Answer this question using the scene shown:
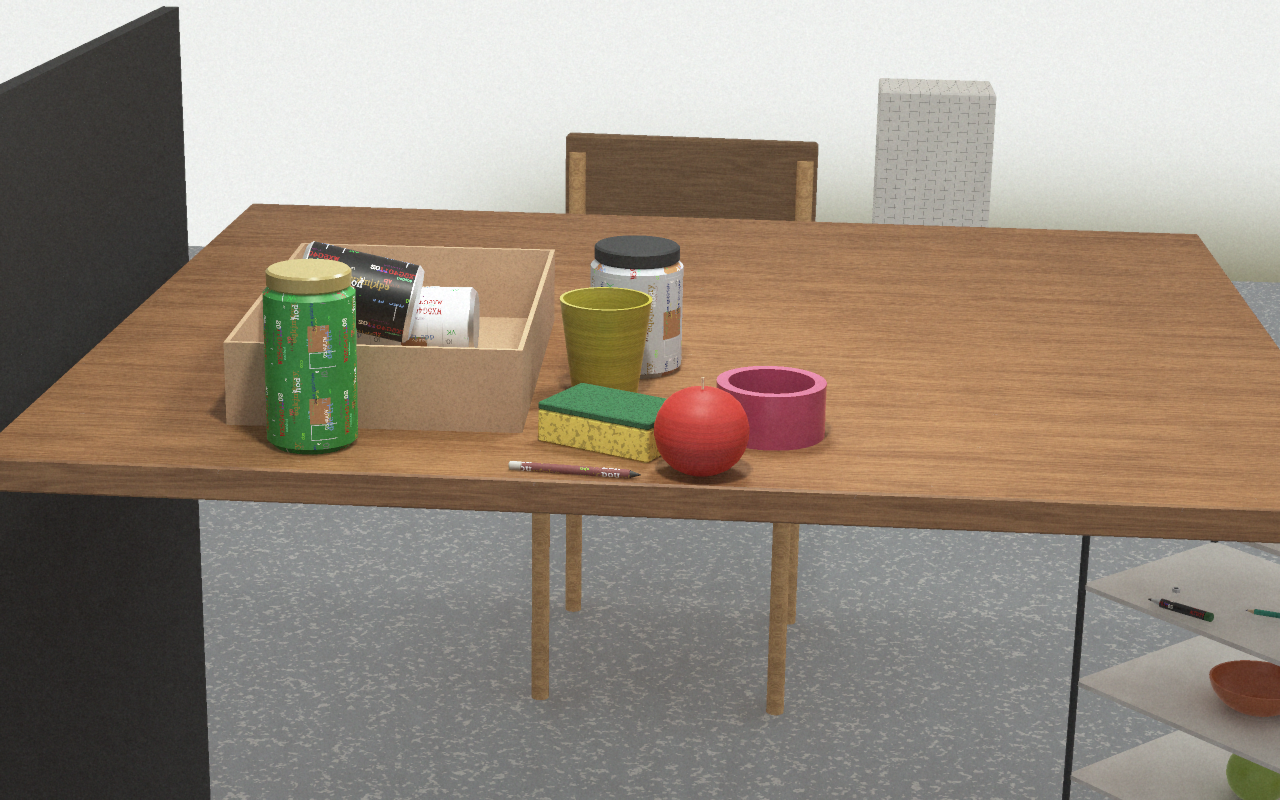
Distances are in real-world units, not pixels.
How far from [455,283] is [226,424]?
0.41m

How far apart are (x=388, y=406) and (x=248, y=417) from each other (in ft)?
0.41

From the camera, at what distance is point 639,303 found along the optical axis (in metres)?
2.13

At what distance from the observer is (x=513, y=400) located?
2.02m

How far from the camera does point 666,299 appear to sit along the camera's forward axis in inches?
85.46

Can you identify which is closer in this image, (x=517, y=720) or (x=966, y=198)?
(x=517, y=720)

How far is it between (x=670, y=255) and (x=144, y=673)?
1.01 m

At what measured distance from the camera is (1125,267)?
8.710ft

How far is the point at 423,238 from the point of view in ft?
8.96

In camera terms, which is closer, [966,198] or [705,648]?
[705,648]

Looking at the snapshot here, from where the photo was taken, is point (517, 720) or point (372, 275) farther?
point (517, 720)

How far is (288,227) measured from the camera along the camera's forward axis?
2775 millimetres

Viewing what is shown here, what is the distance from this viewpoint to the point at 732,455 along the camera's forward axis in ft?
6.22

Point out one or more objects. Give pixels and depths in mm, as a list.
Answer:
- sponge (601, 421): 1963 mm
- pen (572, 469): 1914 mm

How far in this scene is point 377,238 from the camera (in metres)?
2.73

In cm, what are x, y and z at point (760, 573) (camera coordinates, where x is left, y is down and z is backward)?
(-22.3, 32.1, -429.1)

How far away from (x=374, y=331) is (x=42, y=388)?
1.428 ft

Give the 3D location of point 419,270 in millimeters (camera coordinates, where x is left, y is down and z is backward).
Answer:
(205, -120, -2154)
